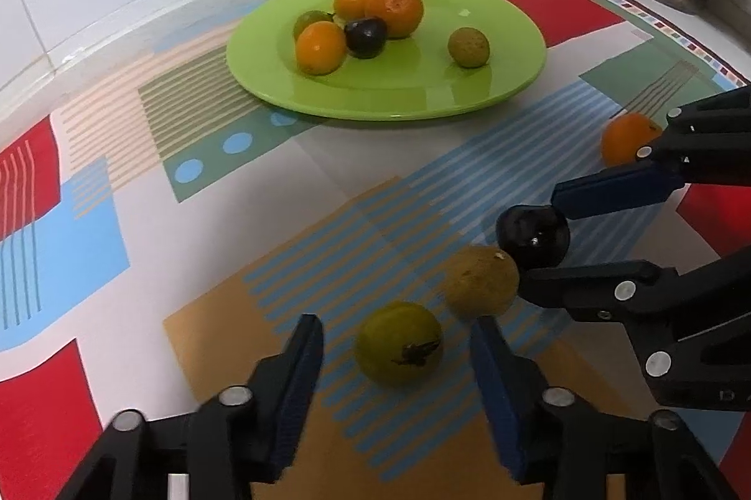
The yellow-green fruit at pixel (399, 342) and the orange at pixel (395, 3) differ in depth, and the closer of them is the yellow-green fruit.
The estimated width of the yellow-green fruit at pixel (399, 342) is 2.9cm.
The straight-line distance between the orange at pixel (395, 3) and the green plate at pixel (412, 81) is 6.3cm.
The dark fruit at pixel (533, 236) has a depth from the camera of 13.6cm.
